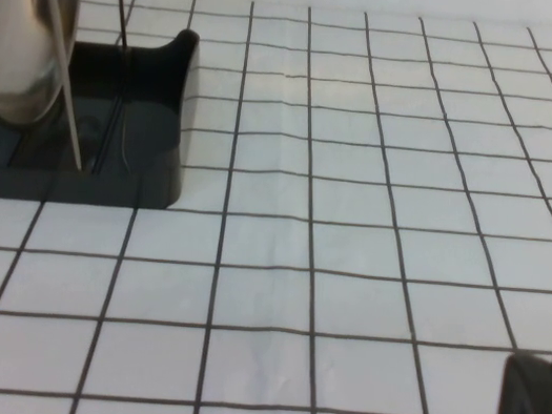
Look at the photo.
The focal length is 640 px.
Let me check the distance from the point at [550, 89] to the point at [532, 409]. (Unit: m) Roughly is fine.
Roughly 0.45m.
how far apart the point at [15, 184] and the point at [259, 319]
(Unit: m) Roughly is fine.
Roughly 0.15m.
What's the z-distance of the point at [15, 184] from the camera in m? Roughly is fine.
Roughly 0.34m.
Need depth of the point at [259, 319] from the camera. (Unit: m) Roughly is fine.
Roughly 0.30m.
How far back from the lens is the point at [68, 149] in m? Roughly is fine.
Roughly 0.39m.
